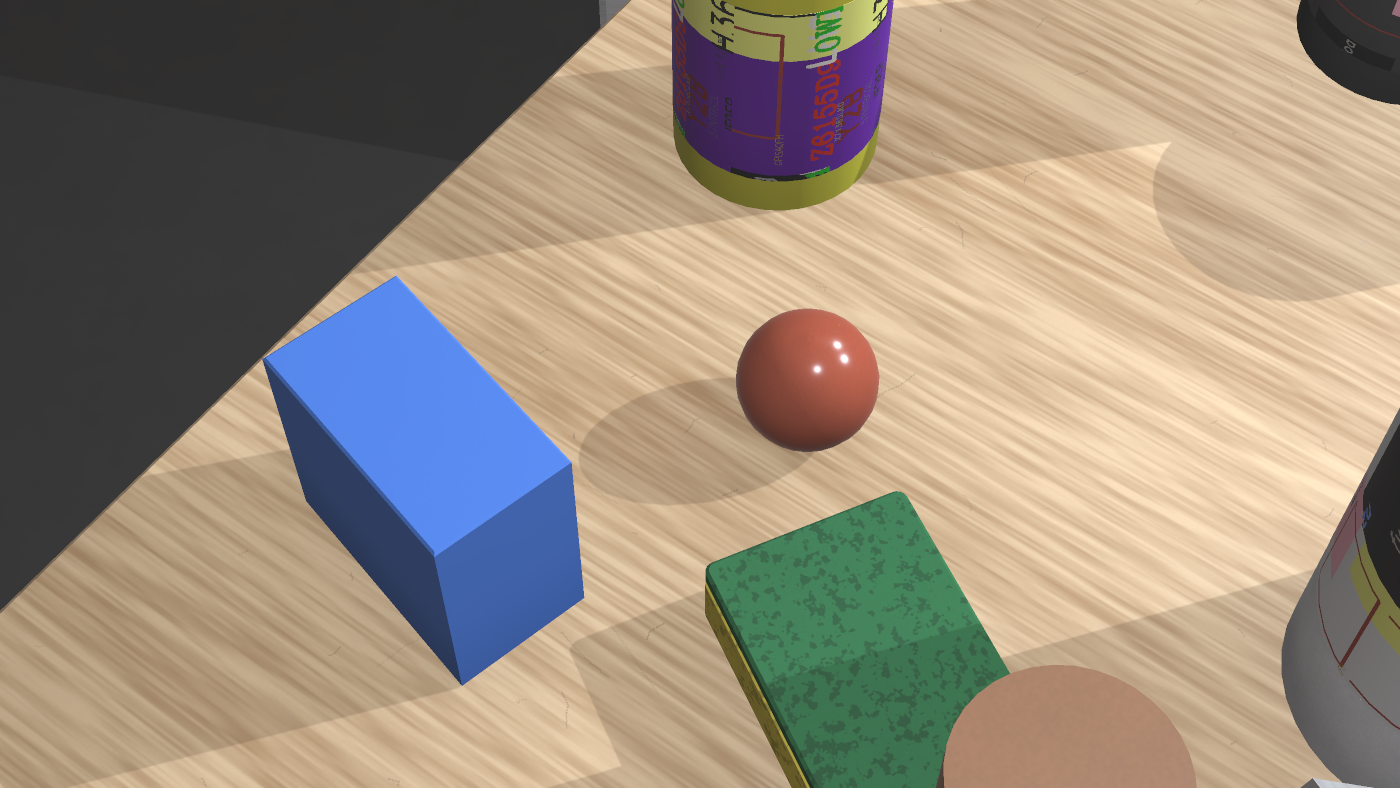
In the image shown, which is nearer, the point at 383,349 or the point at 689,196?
the point at 383,349

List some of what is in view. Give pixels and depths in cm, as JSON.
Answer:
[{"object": "box", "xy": [430, 477], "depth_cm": 52.8}]

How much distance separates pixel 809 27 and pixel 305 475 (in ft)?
0.647

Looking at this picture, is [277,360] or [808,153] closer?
[277,360]

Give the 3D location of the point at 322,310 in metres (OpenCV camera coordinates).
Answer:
(-0.120, -0.027, 0.651)

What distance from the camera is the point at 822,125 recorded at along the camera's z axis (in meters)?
0.643

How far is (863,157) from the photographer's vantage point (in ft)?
2.214

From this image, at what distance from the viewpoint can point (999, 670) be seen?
55.2 cm

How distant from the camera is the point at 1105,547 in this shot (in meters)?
0.604

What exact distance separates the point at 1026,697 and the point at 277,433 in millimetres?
414

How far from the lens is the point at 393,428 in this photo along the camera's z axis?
53.6cm

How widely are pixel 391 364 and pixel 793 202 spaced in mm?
177

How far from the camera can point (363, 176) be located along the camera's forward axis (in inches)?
67.71

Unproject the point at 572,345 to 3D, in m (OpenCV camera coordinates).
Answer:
(-0.040, -0.015, 0.644)

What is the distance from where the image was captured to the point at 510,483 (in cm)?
52.7

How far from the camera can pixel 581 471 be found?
2.029 ft

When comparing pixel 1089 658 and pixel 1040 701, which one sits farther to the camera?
pixel 1089 658

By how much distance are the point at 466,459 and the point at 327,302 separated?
14.3 centimetres
